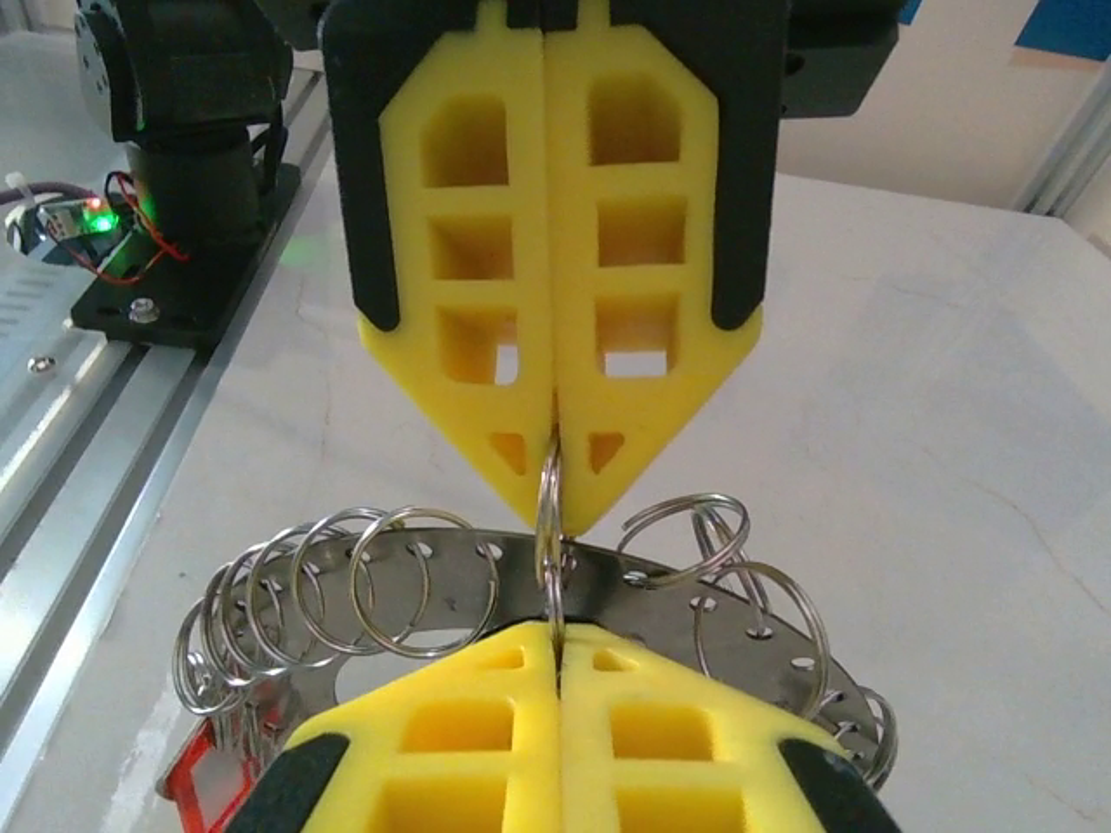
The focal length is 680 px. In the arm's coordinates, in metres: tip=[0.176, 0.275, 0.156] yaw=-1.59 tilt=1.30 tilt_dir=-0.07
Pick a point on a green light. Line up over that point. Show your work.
Green light: at (101, 221)
Going straight down, the gripper lands: below the image
Offset right in the image ≈ -0.235 m
Offset up in the image ≈ 0.303 m
Image right, in the arm's axes = (cos(yaw), sin(yaw)) = (cos(-1.59), sin(-1.59)) = (-0.019, -1.000)
Image up, in the arm's axes = (-sin(yaw), cos(yaw)) = (1.000, -0.019)
Move = offset right * image right + offset up * image up = -0.235 * (-0.019, -1.000) + 0.303 * (1.000, -0.019) = (0.307, 0.229) m
Target = tip + move = (0.176, 0.275) + (0.307, 0.229) = (0.483, 0.504) m
Length of the move = sqrt(0.307^2 + 0.229^2) = 0.383 m
Lined up before moving (within 0.02 m)? 0.383 >= 0.02, so no
